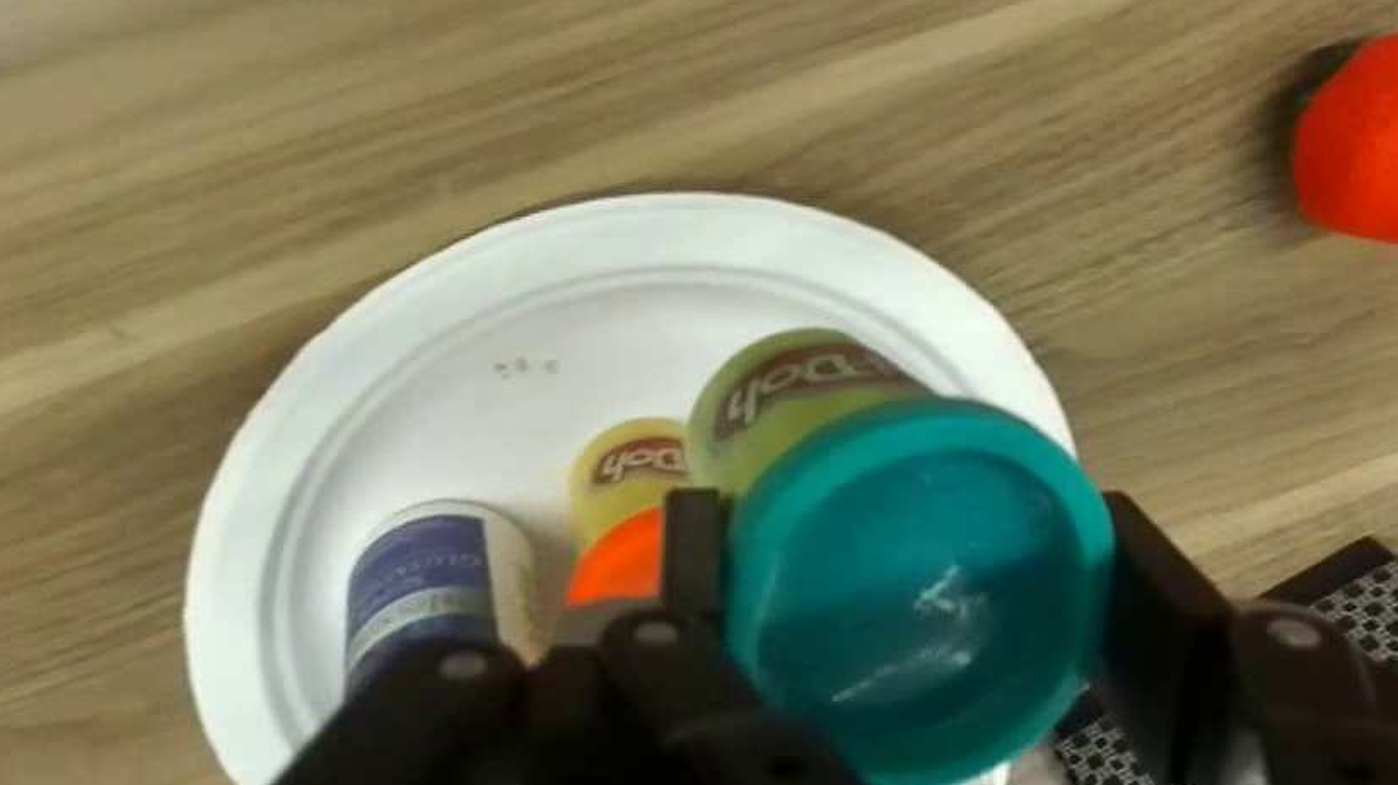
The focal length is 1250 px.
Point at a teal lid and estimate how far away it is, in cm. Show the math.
Location: (920, 610)
Edges: (777, 461), (1070, 701)
Apparent span = √((1070 - 777)² + (701 - 461)²) = 379 px
True span ≈ 4.8 cm
Distance from the camera = focal length · true span / apparent span = 1250 · 4.8 / 379 = 15.8 cm
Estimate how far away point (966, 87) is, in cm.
27.7
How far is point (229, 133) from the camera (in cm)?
25.2
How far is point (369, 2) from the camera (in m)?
0.245
